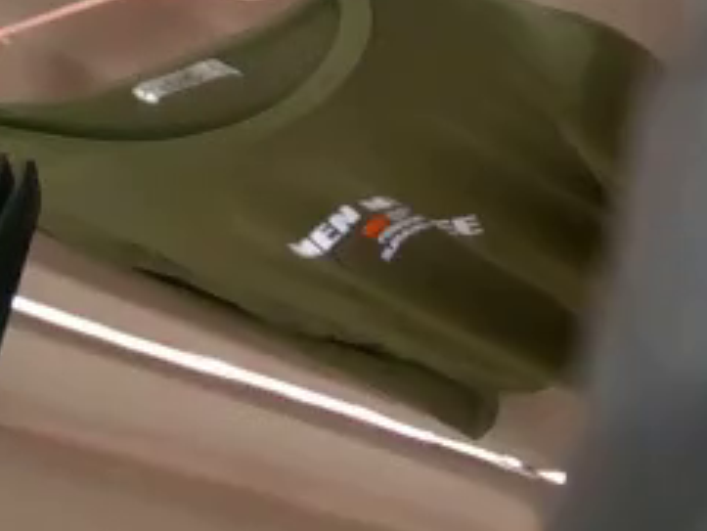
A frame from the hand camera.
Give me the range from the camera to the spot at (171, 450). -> About 0.845 meters.
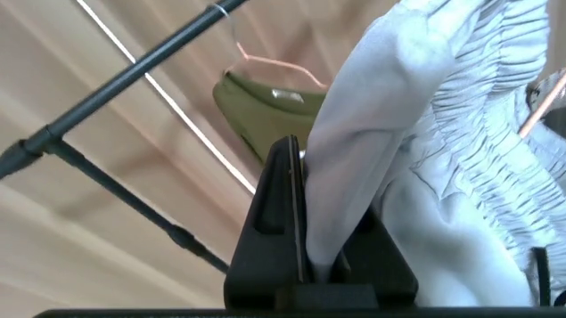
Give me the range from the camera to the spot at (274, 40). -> About 0.666 meters.
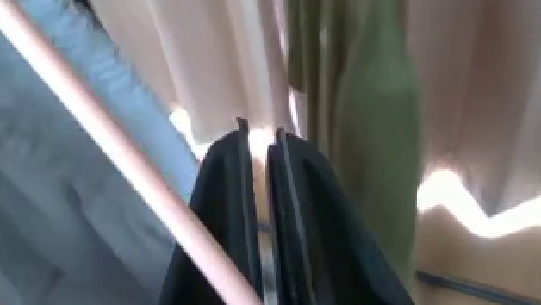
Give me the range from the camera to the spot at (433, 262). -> About 1.096 meters.
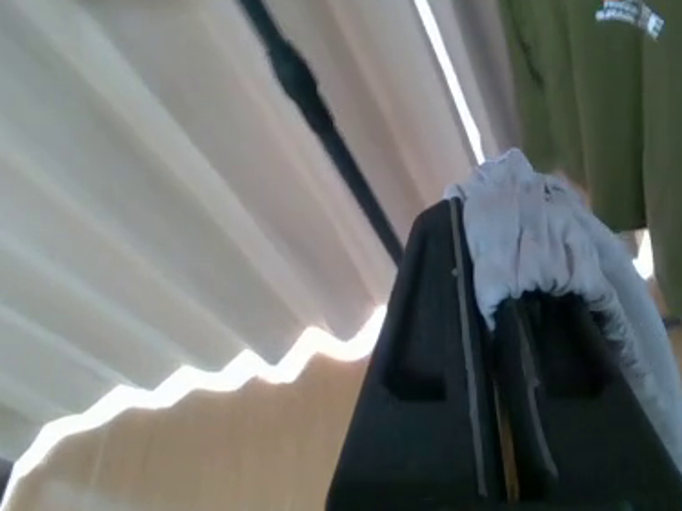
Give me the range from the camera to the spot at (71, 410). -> About 1.585 meters.
